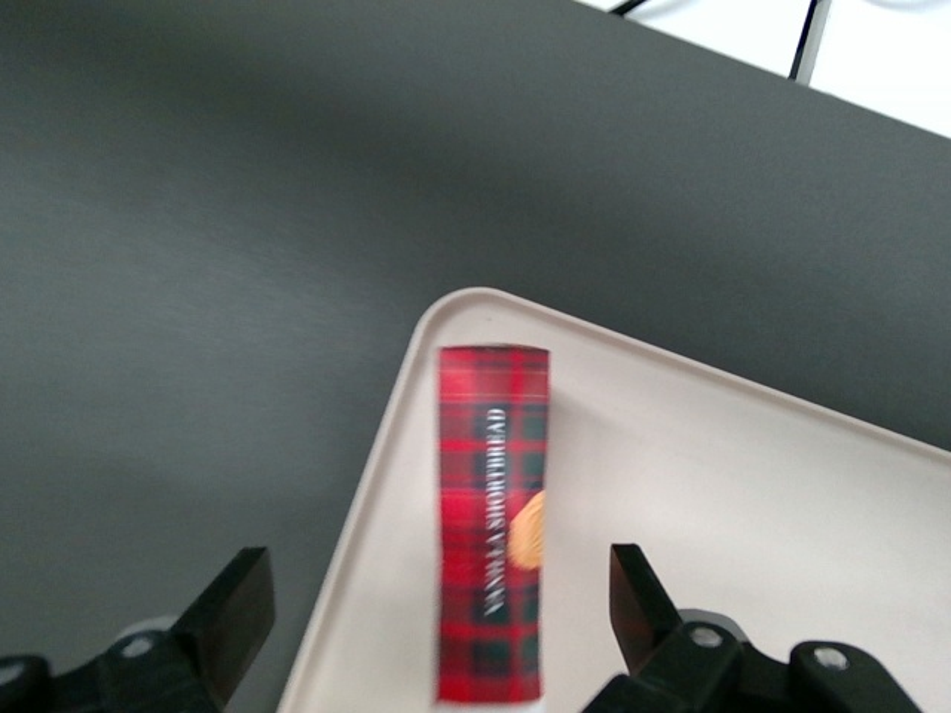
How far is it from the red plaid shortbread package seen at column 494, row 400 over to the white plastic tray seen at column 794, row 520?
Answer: 211 millimetres.
